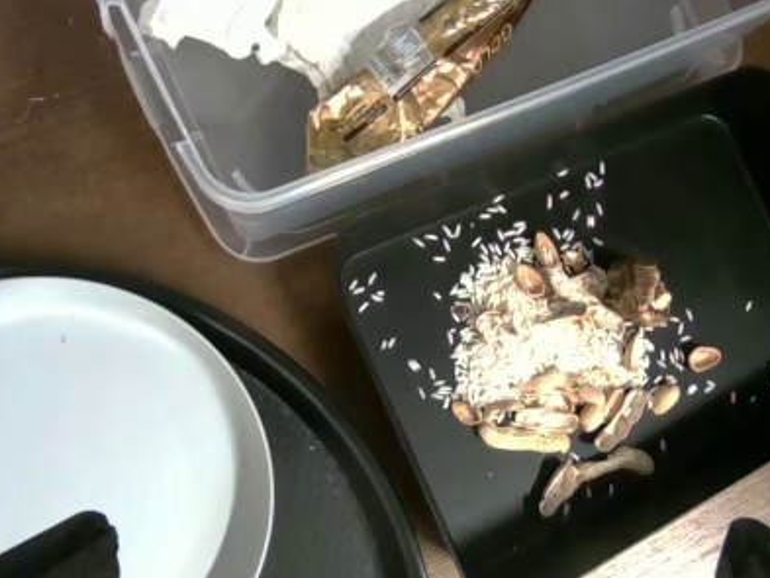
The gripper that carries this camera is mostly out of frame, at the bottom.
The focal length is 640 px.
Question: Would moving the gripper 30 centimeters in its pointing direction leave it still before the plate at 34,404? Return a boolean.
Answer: False

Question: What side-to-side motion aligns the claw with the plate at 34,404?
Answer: Just about 16.5 centimeters left.

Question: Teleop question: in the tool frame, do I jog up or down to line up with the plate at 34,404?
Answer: It's down.

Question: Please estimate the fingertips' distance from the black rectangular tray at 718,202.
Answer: It's 33.6 centimeters.

